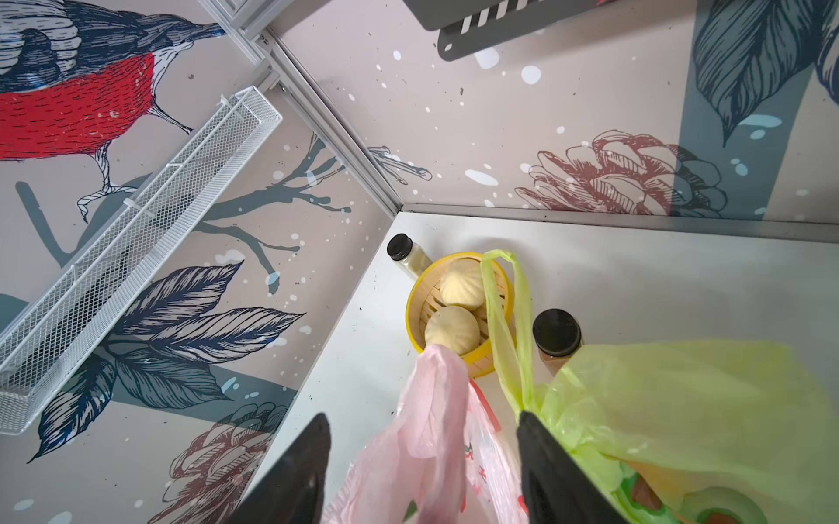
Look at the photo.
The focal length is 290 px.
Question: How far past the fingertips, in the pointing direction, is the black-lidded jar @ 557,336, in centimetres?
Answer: About 16.6 cm

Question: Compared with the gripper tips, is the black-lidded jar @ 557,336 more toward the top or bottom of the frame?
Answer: Top

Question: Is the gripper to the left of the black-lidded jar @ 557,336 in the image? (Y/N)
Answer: Y

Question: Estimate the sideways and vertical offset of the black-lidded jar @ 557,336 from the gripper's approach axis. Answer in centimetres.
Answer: Right: 13.2 cm, down: 10.4 cm

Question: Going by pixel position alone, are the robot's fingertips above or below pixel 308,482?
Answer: Above

